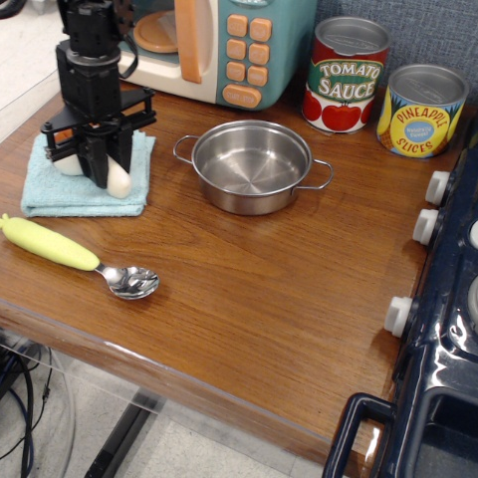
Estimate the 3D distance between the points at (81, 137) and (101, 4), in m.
0.100
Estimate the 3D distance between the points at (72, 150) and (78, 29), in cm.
9.2
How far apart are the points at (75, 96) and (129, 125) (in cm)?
4.8
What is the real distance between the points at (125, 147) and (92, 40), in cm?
9.4
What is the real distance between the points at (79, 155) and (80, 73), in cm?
7.4
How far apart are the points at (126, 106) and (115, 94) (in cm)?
1.8
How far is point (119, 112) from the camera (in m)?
0.491
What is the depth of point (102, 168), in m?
0.489
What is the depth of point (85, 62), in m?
0.431
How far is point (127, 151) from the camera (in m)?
0.498
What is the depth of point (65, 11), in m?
0.430
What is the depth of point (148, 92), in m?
0.496
